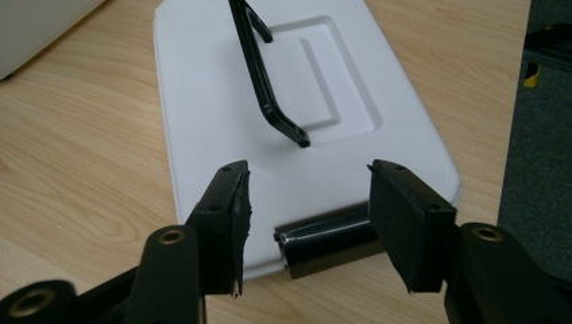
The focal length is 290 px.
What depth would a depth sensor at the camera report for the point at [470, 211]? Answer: 0.196 m.
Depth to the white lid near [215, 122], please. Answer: 0.197 m.
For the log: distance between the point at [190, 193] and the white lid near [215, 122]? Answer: 0.051 m.
